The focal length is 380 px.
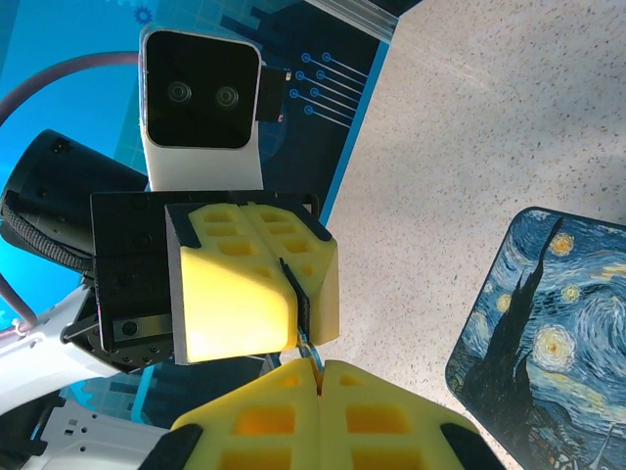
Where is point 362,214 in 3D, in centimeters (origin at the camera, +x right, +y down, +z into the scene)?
(7.7, -3.8, 61.4)

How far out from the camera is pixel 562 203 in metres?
0.294

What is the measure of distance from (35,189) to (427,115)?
0.462m

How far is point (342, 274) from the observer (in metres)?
0.619

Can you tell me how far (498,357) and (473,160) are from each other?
9.71 inches

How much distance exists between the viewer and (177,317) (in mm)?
118

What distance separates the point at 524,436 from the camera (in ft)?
0.634

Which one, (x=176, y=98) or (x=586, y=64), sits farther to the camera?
(x=586, y=64)

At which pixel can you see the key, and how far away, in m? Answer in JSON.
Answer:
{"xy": [308, 345], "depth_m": 0.095}

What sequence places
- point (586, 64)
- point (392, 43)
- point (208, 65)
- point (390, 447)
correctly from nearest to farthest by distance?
point (390, 447) → point (208, 65) → point (586, 64) → point (392, 43)

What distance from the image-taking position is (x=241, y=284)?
9.9 centimetres

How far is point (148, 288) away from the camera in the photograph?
0.156 meters

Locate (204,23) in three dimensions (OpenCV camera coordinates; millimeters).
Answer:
(-200, -393, 692)

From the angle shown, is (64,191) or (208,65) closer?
(208,65)

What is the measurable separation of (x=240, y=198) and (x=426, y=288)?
31.3cm

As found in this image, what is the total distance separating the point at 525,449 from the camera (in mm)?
191

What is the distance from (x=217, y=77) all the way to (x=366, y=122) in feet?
1.963

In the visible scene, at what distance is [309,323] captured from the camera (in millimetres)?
96
